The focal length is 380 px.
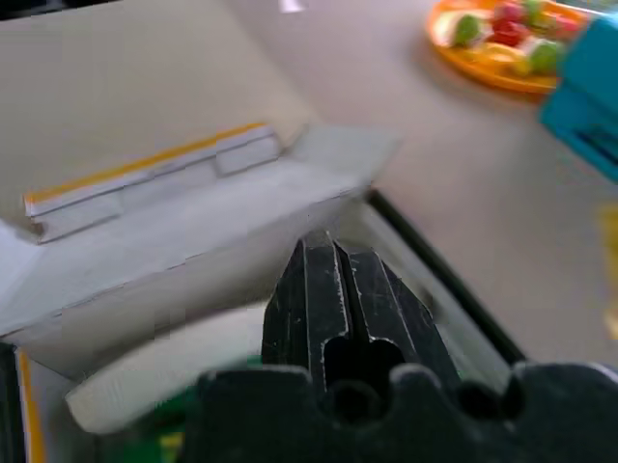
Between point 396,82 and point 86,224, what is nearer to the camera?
point 86,224

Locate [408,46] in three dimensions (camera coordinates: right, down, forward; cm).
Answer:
(11.2, -19.7, 40.3)

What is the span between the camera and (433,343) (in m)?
0.063

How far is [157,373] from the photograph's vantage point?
0.150 meters

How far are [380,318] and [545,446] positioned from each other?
27mm

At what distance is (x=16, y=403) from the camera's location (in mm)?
136

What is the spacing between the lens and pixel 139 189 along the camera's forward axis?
0.759 ft

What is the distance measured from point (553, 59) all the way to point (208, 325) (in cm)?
38.0

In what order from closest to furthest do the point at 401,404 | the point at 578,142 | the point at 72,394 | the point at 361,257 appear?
the point at 401,404 → the point at 361,257 → the point at 72,394 → the point at 578,142

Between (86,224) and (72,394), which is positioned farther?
(86,224)

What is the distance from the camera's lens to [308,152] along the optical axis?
0.831 ft

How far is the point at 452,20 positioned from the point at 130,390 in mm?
455

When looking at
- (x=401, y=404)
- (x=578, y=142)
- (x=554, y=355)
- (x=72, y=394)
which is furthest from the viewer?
(x=578, y=142)

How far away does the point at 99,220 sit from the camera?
0.215 meters

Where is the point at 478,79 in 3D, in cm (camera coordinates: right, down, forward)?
(17.2, -14.9, 37.2)

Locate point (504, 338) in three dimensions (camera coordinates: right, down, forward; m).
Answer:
(0.083, 0.044, 0.156)

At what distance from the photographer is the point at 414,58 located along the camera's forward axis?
0.391 metres

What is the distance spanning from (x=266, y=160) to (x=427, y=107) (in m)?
0.173

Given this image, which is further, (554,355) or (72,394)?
(554,355)

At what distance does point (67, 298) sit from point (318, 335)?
143 mm

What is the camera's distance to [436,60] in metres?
0.391

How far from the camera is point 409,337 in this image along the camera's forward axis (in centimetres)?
6.2

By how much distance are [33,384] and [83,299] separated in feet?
0.119
